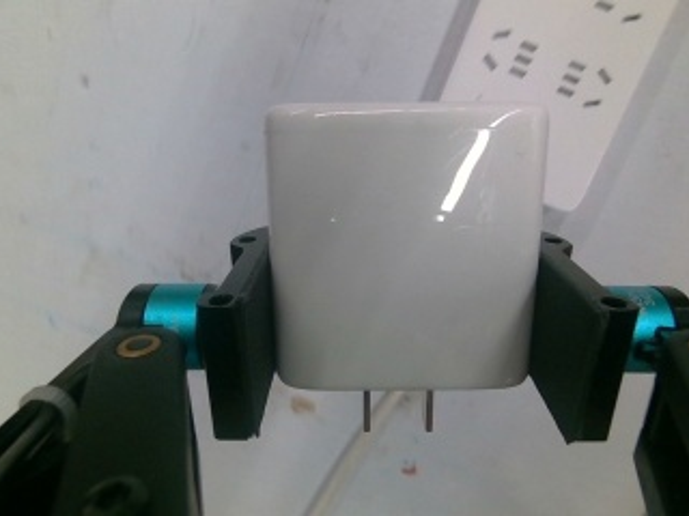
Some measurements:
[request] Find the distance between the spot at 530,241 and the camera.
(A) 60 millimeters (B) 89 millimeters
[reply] B
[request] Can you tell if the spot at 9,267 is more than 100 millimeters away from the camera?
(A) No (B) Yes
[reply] B
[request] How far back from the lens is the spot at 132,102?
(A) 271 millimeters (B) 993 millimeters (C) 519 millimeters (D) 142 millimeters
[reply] A
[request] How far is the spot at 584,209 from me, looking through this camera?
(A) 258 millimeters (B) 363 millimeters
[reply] A
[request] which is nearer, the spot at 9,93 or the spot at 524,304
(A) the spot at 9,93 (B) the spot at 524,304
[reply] B
